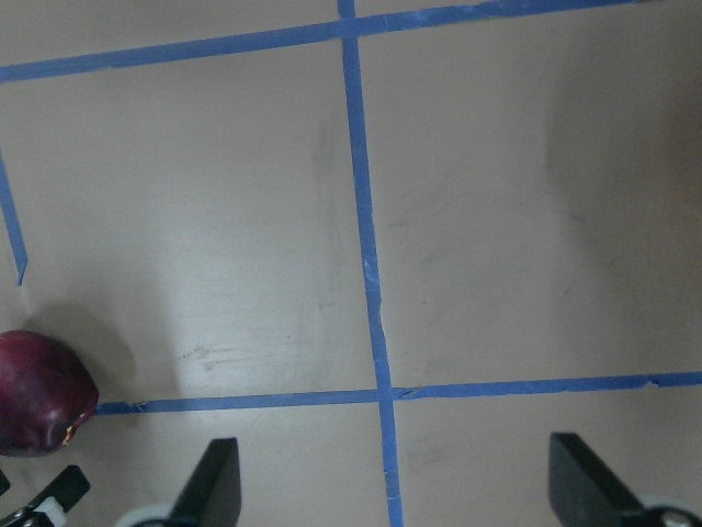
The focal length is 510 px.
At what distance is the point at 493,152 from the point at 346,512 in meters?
0.28

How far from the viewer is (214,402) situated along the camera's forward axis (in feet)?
1.21

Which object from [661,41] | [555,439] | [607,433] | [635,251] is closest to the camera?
[555,439]

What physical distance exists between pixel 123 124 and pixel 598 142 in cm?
29.2

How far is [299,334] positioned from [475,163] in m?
0.16

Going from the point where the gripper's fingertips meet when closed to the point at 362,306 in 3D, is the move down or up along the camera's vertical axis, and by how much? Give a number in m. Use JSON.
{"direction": "up", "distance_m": 0.029}

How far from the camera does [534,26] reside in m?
0.29

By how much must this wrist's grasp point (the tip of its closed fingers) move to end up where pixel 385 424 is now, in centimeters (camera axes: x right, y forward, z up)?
(1.1, 20.1, -5.6)

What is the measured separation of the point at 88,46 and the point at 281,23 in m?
0.12

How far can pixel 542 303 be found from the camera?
32.9 centimetres

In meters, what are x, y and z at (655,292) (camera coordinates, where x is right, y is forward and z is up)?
(0.190, 0.321, -0.018)

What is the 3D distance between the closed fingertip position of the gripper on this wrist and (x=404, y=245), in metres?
0.18

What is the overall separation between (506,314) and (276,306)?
152 millimetres

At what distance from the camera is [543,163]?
0.31 m

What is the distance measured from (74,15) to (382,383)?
30.5cm

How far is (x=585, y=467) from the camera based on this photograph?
0.12 meters

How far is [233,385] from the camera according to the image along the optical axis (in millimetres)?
364

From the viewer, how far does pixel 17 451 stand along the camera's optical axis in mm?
328

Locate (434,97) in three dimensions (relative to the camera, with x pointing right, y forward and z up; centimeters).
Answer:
(4.8, 30.3, 9.9)

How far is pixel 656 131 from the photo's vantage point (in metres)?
0.30

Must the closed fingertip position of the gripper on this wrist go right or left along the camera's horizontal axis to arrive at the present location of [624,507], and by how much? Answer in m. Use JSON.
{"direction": "right", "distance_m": 0.046}

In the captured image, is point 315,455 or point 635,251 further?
point 315,455

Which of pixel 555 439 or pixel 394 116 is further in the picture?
pixel 394 116

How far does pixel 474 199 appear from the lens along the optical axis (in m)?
0.32

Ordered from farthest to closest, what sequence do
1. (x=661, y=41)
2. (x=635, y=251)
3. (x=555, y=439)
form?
(x=635, y=251)
(x=661, y=41)
(x=555, y=439)

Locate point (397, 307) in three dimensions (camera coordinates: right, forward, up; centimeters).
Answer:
(2.9, 33.9, -2.9)
